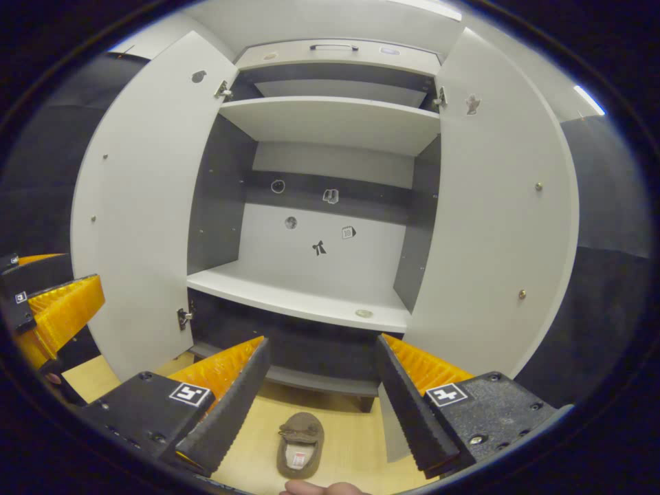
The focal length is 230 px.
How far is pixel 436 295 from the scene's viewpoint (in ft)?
0.982

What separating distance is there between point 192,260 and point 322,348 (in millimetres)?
415

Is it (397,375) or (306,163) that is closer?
(397,375)

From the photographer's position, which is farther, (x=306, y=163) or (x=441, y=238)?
(x=306, y=163)

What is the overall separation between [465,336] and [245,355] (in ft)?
0.768

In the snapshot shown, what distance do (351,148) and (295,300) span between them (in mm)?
527

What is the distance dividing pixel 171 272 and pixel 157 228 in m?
0.107

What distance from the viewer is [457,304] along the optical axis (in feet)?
0.784

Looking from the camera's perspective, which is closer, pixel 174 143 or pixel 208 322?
pixel 174 143

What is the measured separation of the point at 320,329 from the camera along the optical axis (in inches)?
25.04

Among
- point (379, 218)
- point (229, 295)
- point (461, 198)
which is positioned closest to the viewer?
point (461, 198)

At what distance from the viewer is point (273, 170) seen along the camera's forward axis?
0.653 m

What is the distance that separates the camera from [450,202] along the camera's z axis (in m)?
0.306

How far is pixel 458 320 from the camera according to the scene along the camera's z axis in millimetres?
226

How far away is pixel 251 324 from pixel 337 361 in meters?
0.287

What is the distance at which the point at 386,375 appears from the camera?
4.18 inches

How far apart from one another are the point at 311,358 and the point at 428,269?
1.208ft

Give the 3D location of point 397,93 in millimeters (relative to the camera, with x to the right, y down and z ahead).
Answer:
(194, -489, 443)

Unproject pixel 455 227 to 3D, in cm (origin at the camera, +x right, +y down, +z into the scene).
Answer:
(18.4, -3.3, 28.4)

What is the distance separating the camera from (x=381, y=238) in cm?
63.1

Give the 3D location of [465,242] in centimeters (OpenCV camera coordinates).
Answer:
(17.9, -0.9, 25.0)

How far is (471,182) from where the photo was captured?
0.239 m

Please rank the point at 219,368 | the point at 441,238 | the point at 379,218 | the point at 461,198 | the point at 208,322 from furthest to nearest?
the point at 379,218 → the point at 208,322 → the point at 441,238 → the point at 461,198 → the point at 219,368
